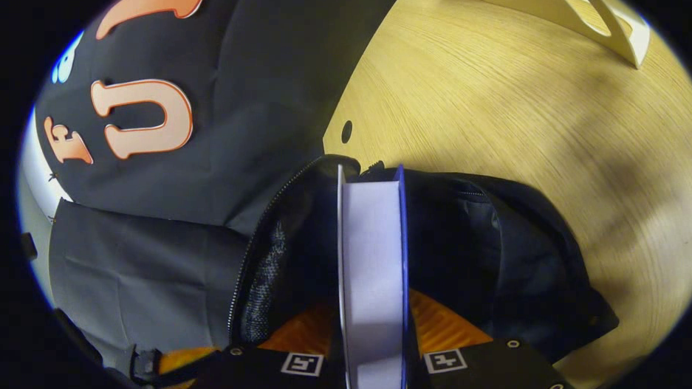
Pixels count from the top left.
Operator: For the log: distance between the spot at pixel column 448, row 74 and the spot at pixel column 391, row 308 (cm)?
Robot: The distance is about 28.7 cm.
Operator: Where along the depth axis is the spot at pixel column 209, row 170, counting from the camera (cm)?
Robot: Approximately 64.0 cm.
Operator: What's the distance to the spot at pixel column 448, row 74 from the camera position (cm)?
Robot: It's 23.6 cm away.
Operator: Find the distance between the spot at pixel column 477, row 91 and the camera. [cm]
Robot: The depth is 19.9 cm.
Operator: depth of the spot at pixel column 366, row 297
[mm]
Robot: Around 111 mm.
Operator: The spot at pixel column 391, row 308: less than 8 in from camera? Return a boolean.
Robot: true
